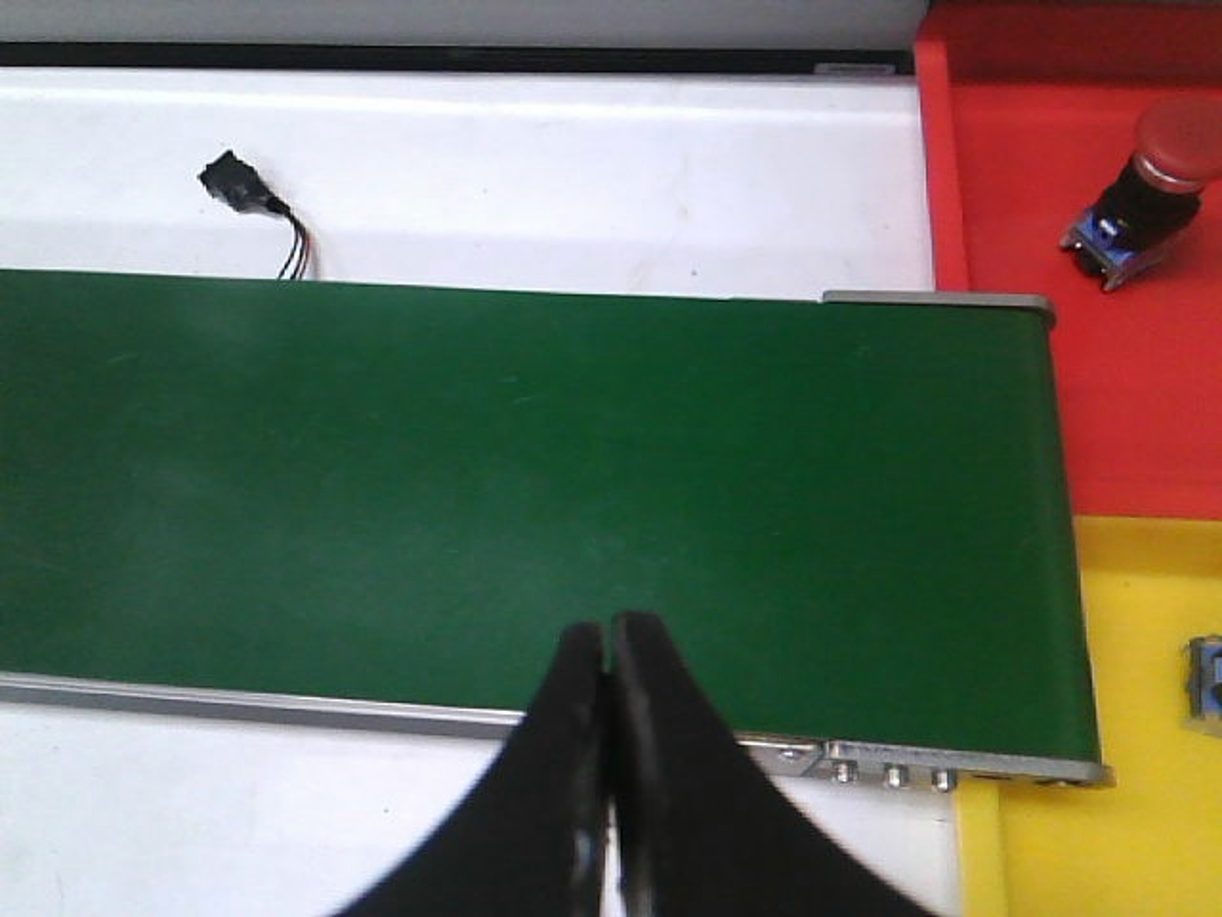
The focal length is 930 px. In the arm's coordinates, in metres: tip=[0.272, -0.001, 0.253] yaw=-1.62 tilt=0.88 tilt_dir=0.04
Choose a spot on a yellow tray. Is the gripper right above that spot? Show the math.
Yellow tray: at (1135, 849)
Going straight down, the gripper lands at: (688, 843)
Gap right in the image ≈ 0.142 m
Gap up in the image ≈ 0.000 m
Image right, in the arm's axes = (cos(yaw), sin(yaw)) = (cos(-1.62), sin(-1.62)) = (-0.049, -0.999)
Image up, in the arm's axes = (-sin(yaw), cos(yaw)) = (0.999, -0.049)
Move = gap right * image right + gap up * image up = 0.142 * (-0.049, -0.999) + 0.000 * (0.999, -0.049) = (-0.007, -0.142) m
Goal = tip + move = (0.272, -0.001) + (-0.007, -0.142) = (0.265, -0.143) m
Length of the move = sqrt((-0.007)^2 + (-0.142)^2) = 0.142 m
Lined up (within 0.02 m)? 0.142 >= 0.02, so no
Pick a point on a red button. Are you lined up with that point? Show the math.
Red button: at (1180, 125)
Going straight down, the gripper lands at: (688, 843)
Gap right in the image ≈ 0.193 m
Gap up in the image ≈ 0.230 m
Image right, in the arm's axes = (cos(yaw), sin(yaw)) = (cos(-1.62), sin(-1.62)) = (-0.049, -0.999)
Image up, in the arm's axes = (-sin(yaw), cos(yaw)) = (0.999, -0.049)
Move = gap right * image right + gap up * image up = 0.193 * (-0.049, -0.999) + 0.230 * (0.999, -0.049) = (0.220, -0.204) m
Goal = tip + move = (0.272, -0.001) + (0.220, -0.204) = (0.492, -0.205) m
Length of the move = sqrt(0.220^2 + (-0.204)^2) = 0.300 m
Lined up (within 0.02 m)? 0.300 >= 0.02, so no
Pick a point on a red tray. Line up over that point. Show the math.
Red tray: at (1037, 90)
Going straight down, the gripper lands at: (688, 843)
Gap right in the image ≈ 0.182 m
Gap up in the image ≈ 0.325 m
Image right, in the arm's axes = (cos(yaw), sin(yaw)) = (cos(-1.62), sin(-1.62)) = (-0.049, -0.999)
Image up, in the arm's axes = (-sin(yaw), cos(yaw)) = (0.999, -0.049)
Move = gap right * image right + gap up * image up = 0.182 * (-0.049, -0.999) + 0.325 * (0.999, -0.049) = (0.316, -0.198) m
Goal = tip + move = (0.272, -0.001) + (0.316, -0.198) = (0.588, -0.199) m
Length of the move = sqrt(0.316^2 + (-0.198)^2) = 0.373 m
Lined up already (within 0.02 m)? 0.373 >= 0.02, so no
